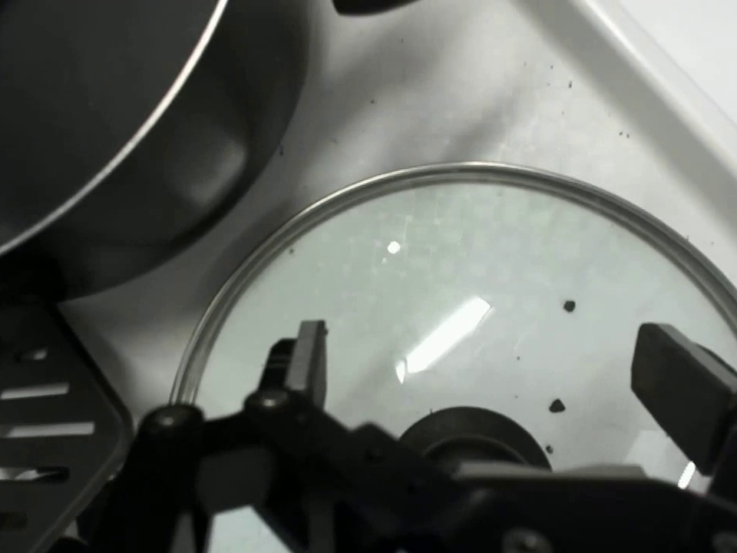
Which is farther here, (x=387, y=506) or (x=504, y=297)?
(x=504, y=297)

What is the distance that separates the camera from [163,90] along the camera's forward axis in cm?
27.2

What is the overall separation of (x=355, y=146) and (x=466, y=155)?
50 millimetres

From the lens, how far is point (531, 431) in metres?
0.234

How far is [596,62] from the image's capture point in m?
0.240

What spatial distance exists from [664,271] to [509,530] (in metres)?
0.193

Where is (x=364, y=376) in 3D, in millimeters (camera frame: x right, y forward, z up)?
(-2, 246, -44)

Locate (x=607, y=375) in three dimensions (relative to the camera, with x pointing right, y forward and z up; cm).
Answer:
(9.9, 23.2, -4.1)

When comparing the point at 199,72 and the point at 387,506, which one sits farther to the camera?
the point at 199,72

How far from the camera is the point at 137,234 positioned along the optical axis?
186 mm

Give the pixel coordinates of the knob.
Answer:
(474, 433)

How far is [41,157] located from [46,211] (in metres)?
0.027

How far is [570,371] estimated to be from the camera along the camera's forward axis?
0.234m

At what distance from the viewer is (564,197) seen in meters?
0.241

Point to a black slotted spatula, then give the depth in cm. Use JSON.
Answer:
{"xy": [37, 430], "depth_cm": 23.4}

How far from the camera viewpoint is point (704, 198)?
232 millimetres

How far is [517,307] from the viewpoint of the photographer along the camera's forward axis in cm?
24.0

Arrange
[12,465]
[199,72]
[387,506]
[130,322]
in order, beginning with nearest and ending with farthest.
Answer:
[387,506] < [199,72] < [12,465] < [130,322]

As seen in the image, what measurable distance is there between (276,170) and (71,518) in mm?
165
